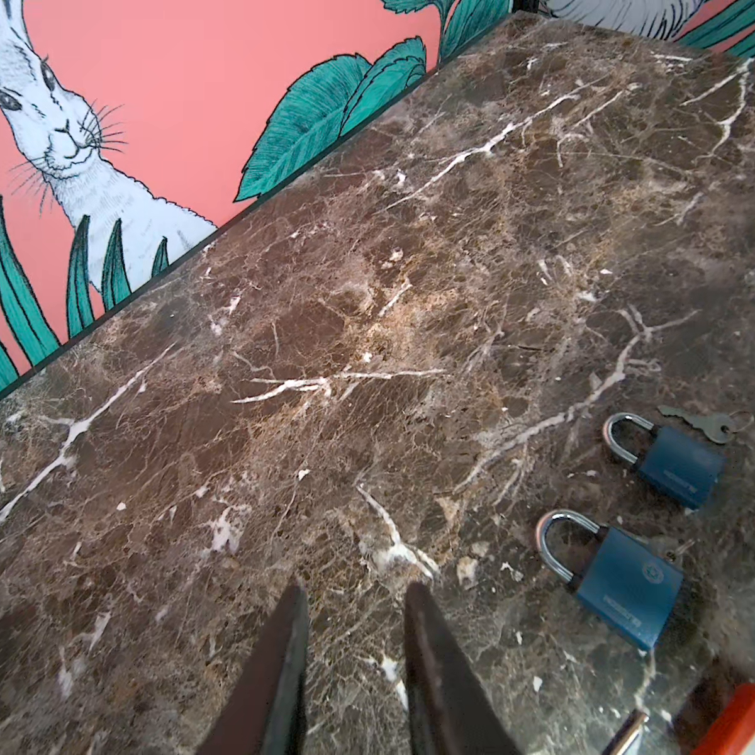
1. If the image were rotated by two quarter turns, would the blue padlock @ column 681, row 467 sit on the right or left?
Left.
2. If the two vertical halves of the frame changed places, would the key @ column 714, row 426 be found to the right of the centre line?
No.
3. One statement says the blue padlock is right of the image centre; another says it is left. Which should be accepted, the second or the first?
The first.
